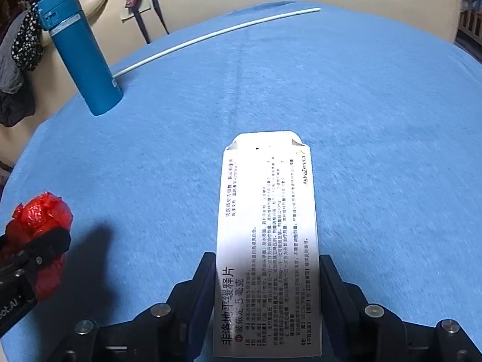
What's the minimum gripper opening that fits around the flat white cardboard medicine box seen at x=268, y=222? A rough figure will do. Approx. 4 cm
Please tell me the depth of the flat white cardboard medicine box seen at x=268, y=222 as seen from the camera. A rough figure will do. Approx. 12 cm
